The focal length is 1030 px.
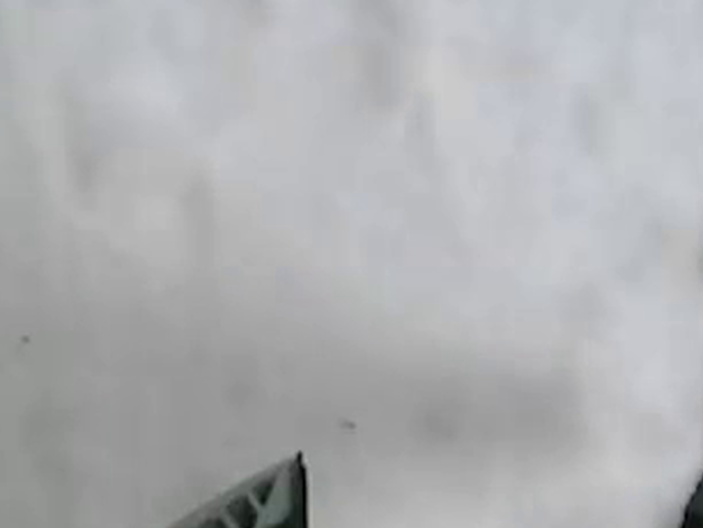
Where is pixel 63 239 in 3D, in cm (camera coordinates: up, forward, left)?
(0.3, 15.1, 4.2)

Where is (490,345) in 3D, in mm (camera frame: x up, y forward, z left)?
(-11, 143, -19)

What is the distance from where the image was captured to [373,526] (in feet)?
0.49

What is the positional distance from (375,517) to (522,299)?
3.8 cm

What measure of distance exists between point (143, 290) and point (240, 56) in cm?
3.6

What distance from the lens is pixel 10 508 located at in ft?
0.51

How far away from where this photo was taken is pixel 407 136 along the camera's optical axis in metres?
0.14

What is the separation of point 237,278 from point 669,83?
6.4cm

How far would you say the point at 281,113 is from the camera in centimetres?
14.5

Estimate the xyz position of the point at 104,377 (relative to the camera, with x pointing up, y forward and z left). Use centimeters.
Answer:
(-1.7, 15.2, 3.6)

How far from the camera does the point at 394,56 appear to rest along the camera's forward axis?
0.14 meters

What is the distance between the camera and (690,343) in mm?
139

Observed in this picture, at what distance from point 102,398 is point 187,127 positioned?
0.04 meters

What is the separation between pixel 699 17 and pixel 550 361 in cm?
4.9

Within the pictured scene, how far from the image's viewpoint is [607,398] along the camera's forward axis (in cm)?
14.1

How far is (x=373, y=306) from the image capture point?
0.14 metres

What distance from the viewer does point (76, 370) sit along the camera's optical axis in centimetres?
15.3

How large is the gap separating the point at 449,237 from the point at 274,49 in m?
0.04
